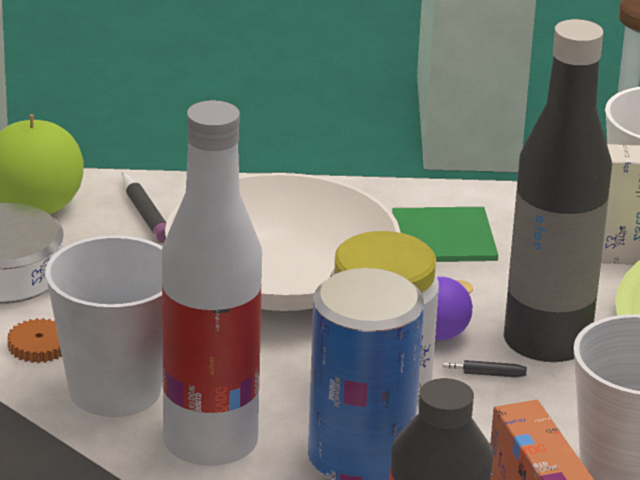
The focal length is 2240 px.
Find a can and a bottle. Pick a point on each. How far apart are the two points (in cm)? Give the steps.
Can: pixel (362, 371), depth ≈ 132.3 cm
Bottle: pixel (211, 301), depth ≈ 132.3 cm
Offset across the image ≈ 9.8 cm
Depth offset = 132.3 − 132.3 = 0.0 cm
Total distance = √(offset across the image² + depth offset²) = √(9.8² + 0.0²) = 9.8 cm
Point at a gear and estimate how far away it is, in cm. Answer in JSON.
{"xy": [34, 341], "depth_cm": 148.2}
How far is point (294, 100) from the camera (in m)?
3.802
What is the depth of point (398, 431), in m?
1.355
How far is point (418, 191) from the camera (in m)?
1.684
